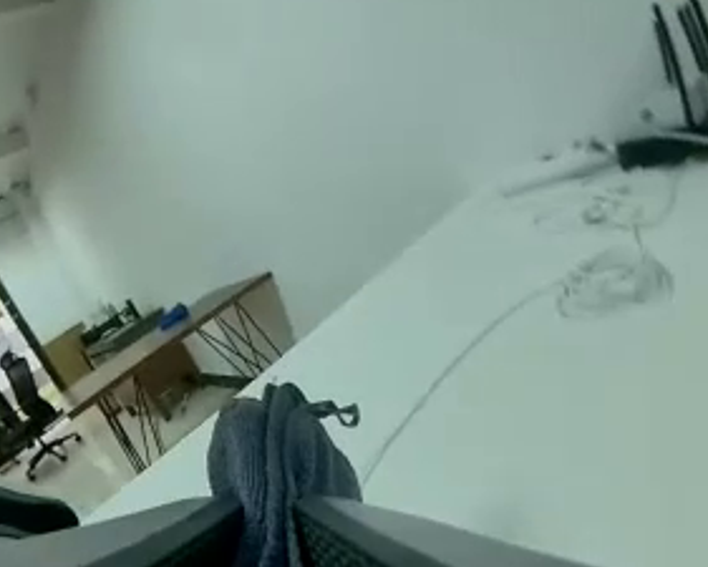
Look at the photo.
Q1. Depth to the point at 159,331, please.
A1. 162 centimetres

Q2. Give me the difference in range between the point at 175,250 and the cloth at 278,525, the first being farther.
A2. 190 centimetres

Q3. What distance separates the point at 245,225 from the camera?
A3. 155 centimetres

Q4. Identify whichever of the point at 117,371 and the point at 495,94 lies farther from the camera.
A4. the point at 117,371

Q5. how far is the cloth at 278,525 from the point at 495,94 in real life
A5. 96 centimetres

